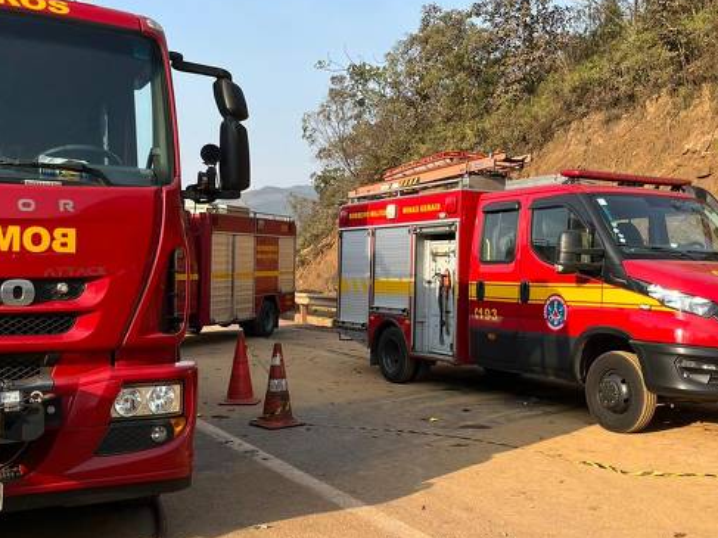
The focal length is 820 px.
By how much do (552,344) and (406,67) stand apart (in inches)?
951

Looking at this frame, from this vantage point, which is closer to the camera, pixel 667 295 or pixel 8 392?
pixel 8 392

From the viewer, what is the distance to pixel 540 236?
874cm

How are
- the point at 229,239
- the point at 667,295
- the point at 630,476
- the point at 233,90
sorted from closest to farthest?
the point at 233,90, the point at 630,476, the point at 667,295, the point at 229,239

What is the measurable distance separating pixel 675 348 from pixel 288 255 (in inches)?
541

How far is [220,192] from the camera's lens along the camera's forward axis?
17.0 ft

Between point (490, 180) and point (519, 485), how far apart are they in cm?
513

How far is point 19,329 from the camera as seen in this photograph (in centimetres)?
406

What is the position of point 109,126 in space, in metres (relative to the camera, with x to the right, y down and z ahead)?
(-1.40, -0.81, 4.62)

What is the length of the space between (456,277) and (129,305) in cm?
627

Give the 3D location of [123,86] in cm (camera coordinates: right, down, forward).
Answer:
(-137, -106, 476)

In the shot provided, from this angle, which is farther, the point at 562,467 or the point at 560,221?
the point at 560,221

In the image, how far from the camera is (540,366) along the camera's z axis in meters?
8.70

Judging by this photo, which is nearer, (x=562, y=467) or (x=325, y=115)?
(x=562, y=467)

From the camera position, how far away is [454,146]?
2629 cm

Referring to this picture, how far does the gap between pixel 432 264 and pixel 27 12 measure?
6.93 m

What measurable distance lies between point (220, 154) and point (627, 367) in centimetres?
444

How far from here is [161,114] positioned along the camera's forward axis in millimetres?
4737

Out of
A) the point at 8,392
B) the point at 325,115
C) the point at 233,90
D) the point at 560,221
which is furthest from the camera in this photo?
the point at 325,115

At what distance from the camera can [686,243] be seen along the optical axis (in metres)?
7.98

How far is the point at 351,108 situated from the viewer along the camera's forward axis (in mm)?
33766

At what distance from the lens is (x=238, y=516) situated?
17.1ft

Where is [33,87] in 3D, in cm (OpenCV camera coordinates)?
(-179, -100, 452)
